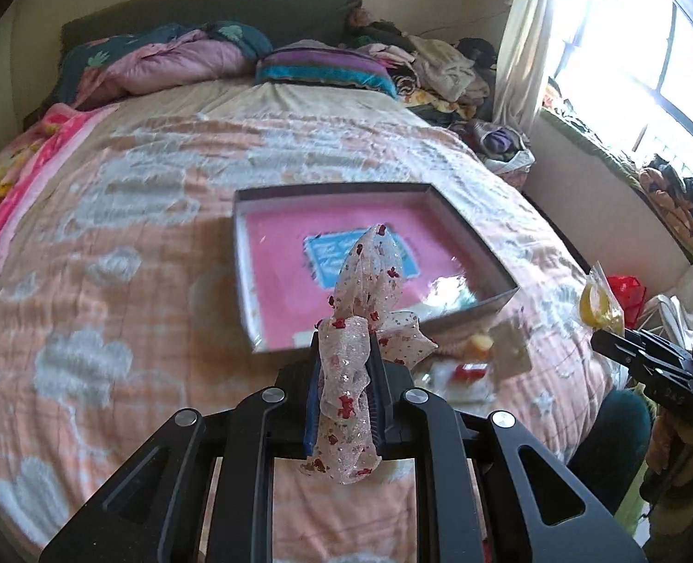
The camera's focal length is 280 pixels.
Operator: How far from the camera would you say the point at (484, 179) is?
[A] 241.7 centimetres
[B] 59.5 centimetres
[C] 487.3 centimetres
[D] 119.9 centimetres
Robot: B
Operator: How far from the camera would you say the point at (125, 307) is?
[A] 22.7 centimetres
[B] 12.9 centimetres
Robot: A
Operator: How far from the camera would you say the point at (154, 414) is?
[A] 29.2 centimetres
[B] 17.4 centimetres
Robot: B
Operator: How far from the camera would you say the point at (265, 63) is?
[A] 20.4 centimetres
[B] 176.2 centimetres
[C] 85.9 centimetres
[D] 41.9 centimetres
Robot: C
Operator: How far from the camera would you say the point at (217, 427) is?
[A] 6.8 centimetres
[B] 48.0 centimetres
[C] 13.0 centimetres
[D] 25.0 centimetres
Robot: A
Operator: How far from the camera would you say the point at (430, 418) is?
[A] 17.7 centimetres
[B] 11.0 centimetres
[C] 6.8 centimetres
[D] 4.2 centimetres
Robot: C
